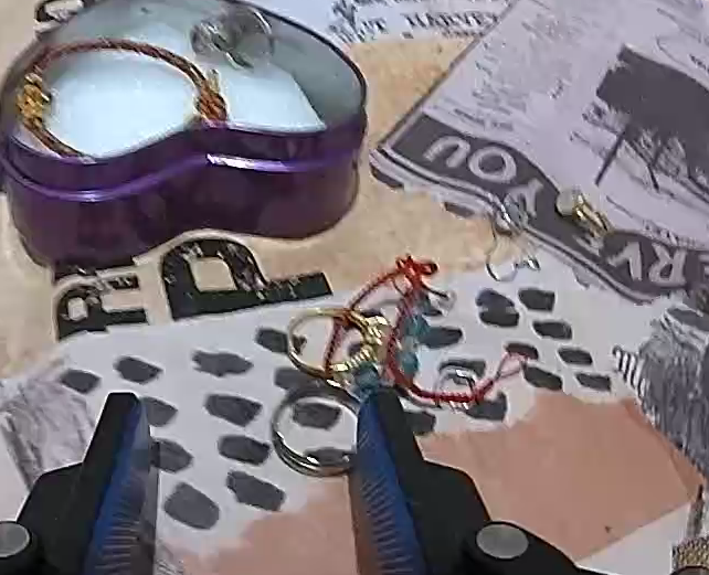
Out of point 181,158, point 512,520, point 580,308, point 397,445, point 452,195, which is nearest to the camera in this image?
point 397,445

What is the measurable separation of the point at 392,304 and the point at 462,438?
0.042m

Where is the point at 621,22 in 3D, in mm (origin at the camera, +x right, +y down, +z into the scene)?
(130, -122, 288)

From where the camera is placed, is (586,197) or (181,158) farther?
(586,197)

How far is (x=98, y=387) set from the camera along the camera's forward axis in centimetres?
14.1

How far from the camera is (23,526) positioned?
7.6cm

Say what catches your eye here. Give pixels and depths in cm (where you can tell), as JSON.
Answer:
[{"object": "purple heart-shaped tin", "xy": [182, 145], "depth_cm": 15.7}, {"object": "red cord bracelet", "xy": [413, 270]}, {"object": "clear round stone", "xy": [235, 38]}, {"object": "pearl earring", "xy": [577, 208], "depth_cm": 21.0}, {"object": "red-and-gold cord bracelet", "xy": [143, 73]}, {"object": "silver ring", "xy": [310, 437]}]

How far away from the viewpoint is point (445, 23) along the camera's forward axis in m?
0.264

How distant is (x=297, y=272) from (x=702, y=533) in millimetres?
122

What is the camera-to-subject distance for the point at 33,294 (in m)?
0.165

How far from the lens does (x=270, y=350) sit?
0.523ft

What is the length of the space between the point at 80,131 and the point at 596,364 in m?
0.150

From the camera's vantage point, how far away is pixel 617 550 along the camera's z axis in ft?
0.430

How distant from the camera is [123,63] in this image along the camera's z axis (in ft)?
0.604

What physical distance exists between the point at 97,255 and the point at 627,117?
0.198m

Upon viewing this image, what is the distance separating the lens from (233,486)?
0.440ft

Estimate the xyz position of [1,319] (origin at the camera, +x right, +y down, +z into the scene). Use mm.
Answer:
(-93, 10, 162)

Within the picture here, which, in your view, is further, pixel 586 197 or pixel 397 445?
pixel 586 197
